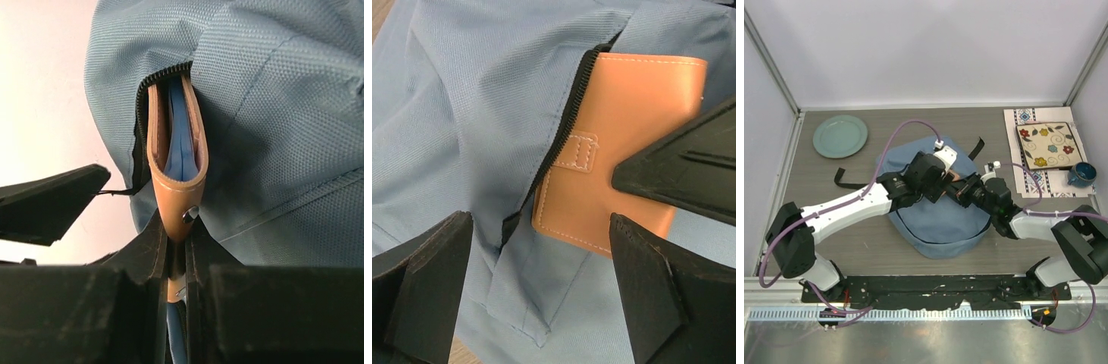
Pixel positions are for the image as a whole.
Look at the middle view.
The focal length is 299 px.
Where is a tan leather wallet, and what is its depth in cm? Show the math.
Location: (622, 151)
Opposite edges: (594, 251), (639, 55)
Size in pixels = sqrt((639 - 594)^2 + (251 - 55)^2) = 201 px
True size ≈ 10.1 cm
Depth = focal length * true size / size in pixels = 299 * 10.1 / 201 = 15.0 cm
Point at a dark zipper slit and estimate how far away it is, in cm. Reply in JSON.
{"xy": [577, 99], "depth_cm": 15.5}
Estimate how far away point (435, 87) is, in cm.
18.1
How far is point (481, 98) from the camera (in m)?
0.150
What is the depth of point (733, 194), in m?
0.122
